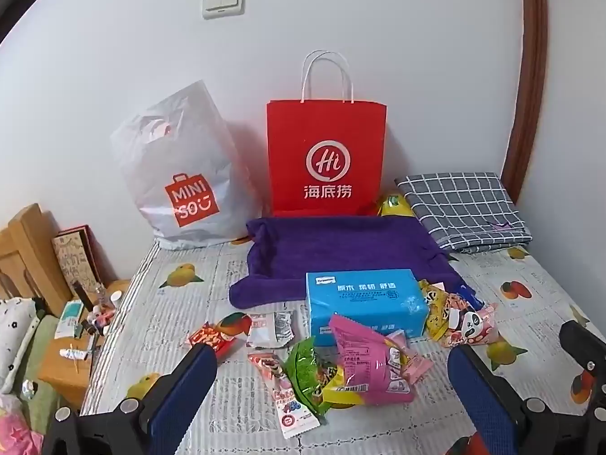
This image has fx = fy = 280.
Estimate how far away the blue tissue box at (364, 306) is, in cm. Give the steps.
True size ≈ 15.1 cm
Opposite edges: (308, 309), (425, 303)
Apparent size = √((425 − 308)² + (309 − 303)²) = 117 px
Depth = focal length × true size ÷ apparent size = 280 × 15.1 ÷ 117 = 36.1 cm
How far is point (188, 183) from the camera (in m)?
0.444
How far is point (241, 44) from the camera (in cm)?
41.4
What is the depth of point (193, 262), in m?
0.488
